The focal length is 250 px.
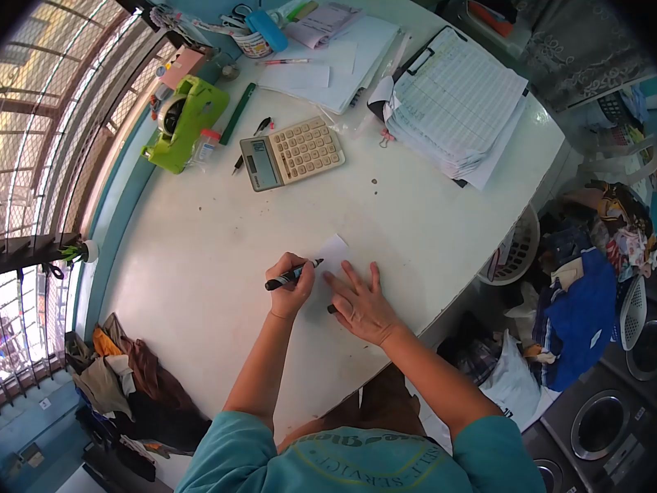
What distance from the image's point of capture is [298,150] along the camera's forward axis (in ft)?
1.432

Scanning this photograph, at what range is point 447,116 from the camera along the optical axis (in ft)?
1.320

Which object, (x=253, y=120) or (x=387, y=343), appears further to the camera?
(x=253, y=120)

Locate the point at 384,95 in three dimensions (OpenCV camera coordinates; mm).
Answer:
(98, -267, 376)

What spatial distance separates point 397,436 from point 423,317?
0.244 meters

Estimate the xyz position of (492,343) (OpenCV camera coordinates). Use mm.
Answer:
(630, 356, 756)

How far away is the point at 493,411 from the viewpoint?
239 millimetres

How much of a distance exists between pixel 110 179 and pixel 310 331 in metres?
0.601

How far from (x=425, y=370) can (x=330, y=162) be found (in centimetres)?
38.0

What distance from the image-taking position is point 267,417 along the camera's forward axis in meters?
0.369

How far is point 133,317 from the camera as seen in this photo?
54.1 cm

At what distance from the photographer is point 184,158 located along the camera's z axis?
0.435m

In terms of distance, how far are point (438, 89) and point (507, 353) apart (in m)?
0.874

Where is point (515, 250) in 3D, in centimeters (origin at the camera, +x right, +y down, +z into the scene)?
(78.6, 0.2, 84.6)

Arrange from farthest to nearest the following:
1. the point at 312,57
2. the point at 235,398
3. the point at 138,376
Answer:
the point at 138,376 > the point at 312,57 > the point at 235,398

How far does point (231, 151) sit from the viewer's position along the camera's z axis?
463 millimetres

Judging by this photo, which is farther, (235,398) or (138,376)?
(138,376)

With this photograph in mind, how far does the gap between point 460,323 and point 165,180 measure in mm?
1162

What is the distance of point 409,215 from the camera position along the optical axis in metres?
0.438

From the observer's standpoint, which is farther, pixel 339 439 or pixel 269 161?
pixel 269 161

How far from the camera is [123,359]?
0.525 m

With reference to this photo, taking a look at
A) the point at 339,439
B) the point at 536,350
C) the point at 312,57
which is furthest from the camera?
the point at 536,350

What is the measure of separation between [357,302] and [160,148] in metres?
0.494
